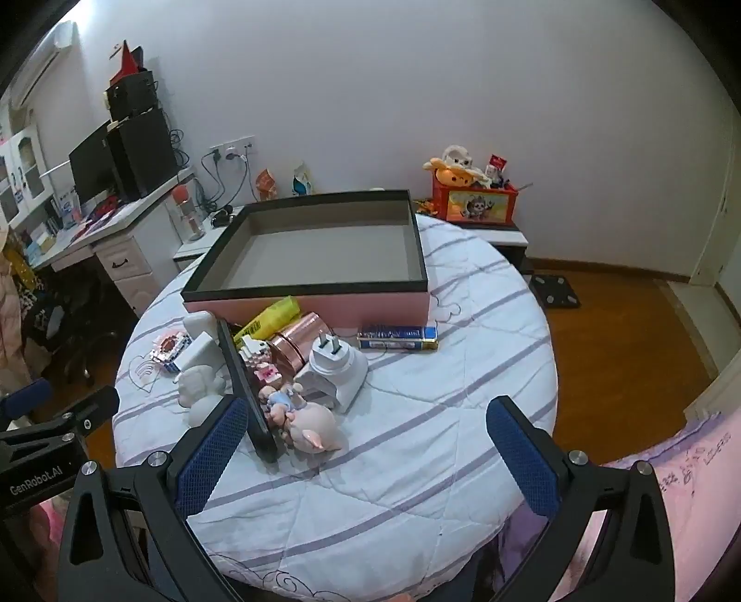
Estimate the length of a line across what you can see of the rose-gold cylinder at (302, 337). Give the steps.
True size ≈ 5.5 cm
Edges: (279, 360), (321, 319)
Size in the image = √((321 − 279)² + (360 − 319)²) = 59 px
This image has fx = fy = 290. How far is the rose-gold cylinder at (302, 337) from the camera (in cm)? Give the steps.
Distance from the camera = focal length × true size / size in the image = 290 × 5.5 / 59 = 27.0 cm
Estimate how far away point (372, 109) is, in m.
0.953
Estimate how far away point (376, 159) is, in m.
1.117
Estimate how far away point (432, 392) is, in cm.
24.5
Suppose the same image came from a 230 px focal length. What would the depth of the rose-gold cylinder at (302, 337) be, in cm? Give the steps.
Distance from the camera = focal length × true size / size in the image = 230 × 5.5 / 59 = 21.4 cm
